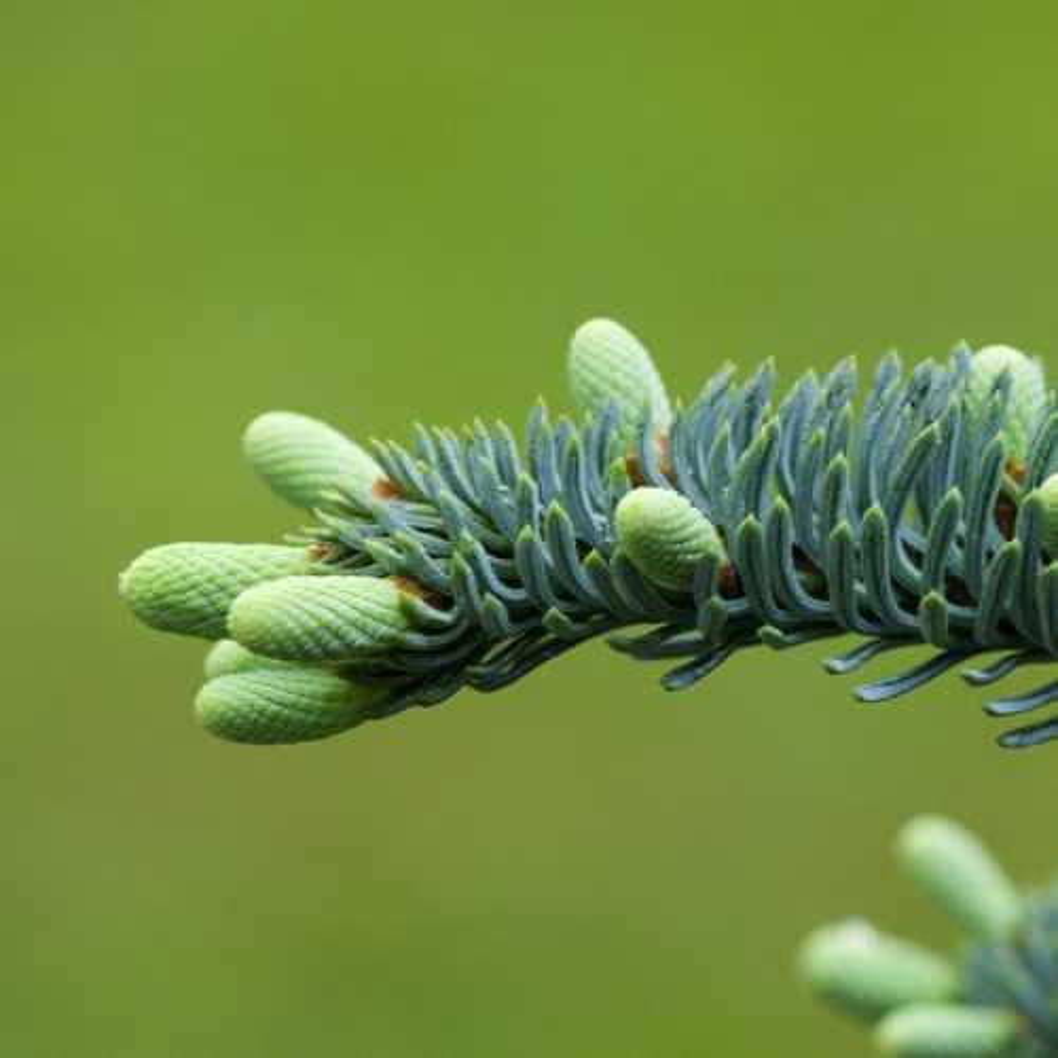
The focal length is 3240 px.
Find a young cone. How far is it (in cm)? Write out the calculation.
Pixel: (204, 582)
Edges: (125, 599), (318, 563)
Span in the image = √((318 - 125)² + (599 - 563)²) = 196 px
Physical span ≈ 2.2 cm
Distance = focal length × physical span / span in the image = 3240 × 2.2 / 196 = 36.4 cm
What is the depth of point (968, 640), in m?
0.36
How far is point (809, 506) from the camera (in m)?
0.36
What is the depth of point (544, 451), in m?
0.37
